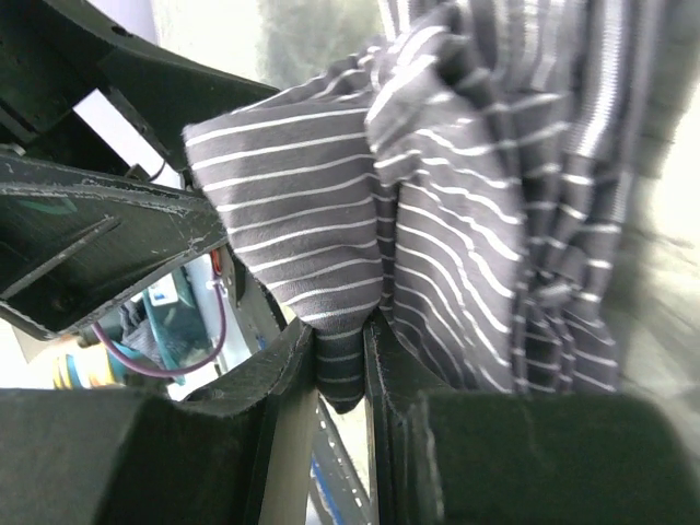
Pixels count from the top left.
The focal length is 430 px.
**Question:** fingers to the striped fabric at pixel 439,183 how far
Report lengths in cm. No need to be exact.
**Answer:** Roughly 6 centimetres.

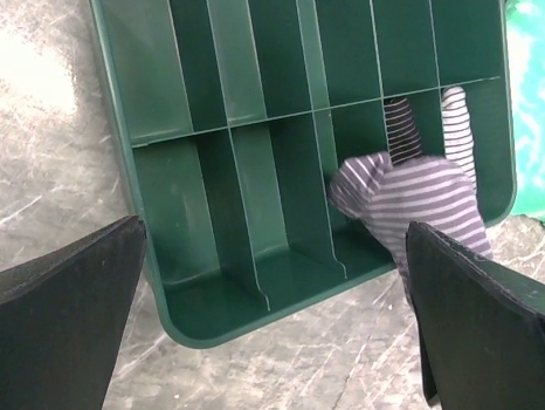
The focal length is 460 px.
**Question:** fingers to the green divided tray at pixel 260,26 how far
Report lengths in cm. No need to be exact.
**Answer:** Roughly 22 centimetres.

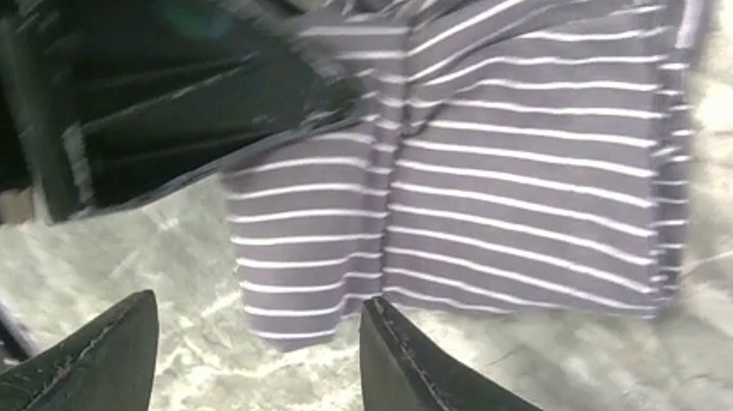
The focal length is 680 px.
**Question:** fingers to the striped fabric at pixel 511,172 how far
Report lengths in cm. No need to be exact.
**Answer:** Roughly 8 centimetres.

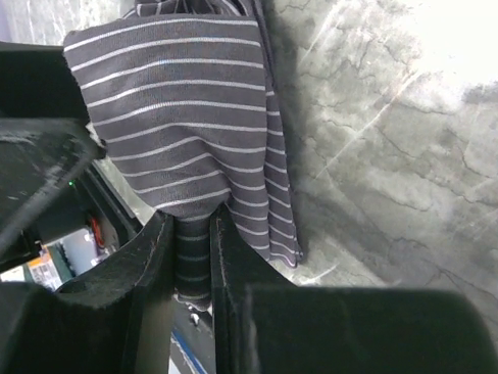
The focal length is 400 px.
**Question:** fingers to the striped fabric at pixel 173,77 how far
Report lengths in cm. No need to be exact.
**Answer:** Roughly 5 centimetres.

